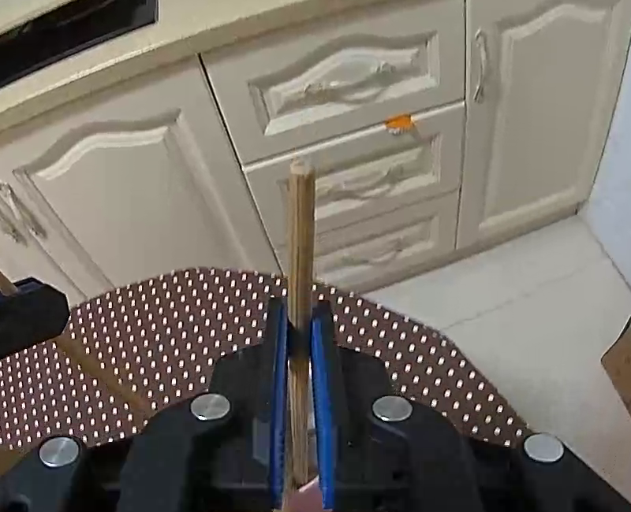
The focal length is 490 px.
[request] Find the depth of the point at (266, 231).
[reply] Its depth is about 908 mm.
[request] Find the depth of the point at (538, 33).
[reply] Its depth is about 703 mm.
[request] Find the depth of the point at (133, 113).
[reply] Its depth is about 638 mm.
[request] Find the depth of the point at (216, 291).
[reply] Its depth is about 428 mm.
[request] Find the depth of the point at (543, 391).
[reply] Its depth is about 979 mm.
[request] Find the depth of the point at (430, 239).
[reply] Its depth is about 1077 mm.
